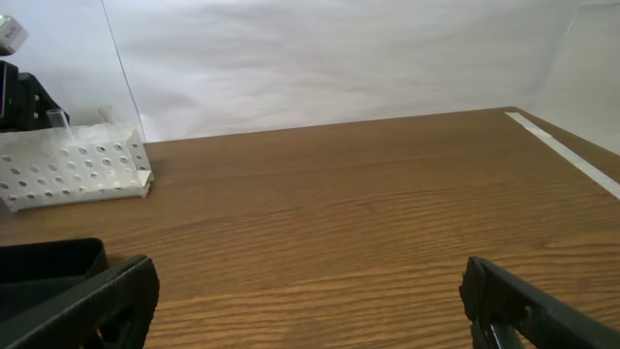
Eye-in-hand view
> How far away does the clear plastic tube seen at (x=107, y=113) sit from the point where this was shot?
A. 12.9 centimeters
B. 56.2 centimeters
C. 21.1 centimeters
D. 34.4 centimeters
B
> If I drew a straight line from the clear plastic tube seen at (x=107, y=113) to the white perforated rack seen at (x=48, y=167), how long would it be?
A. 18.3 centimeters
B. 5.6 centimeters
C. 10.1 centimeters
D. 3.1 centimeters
A
